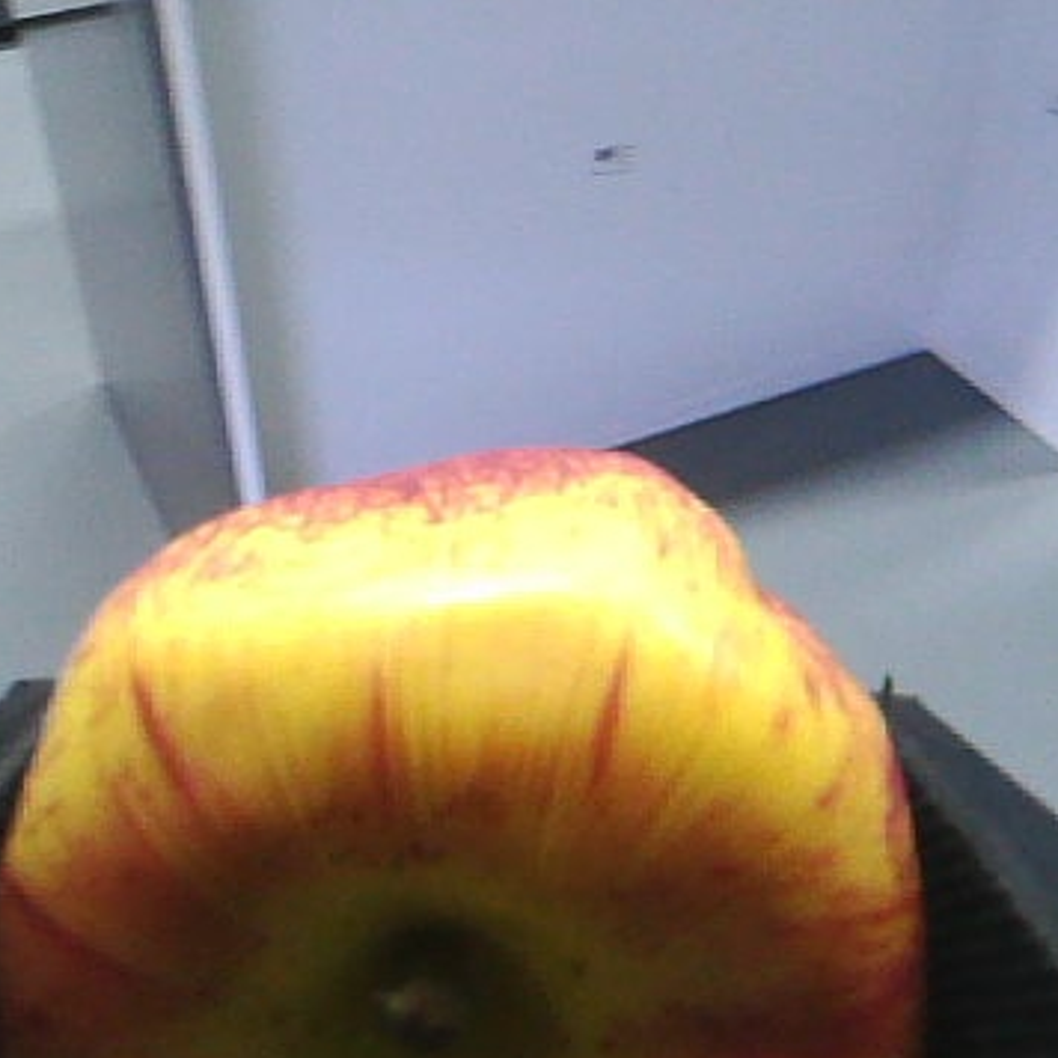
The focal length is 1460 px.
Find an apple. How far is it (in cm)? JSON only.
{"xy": [459, 842], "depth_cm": 9.2}
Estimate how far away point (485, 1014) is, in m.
0.100
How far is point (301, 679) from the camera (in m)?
0.091
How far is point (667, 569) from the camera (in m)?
0.096
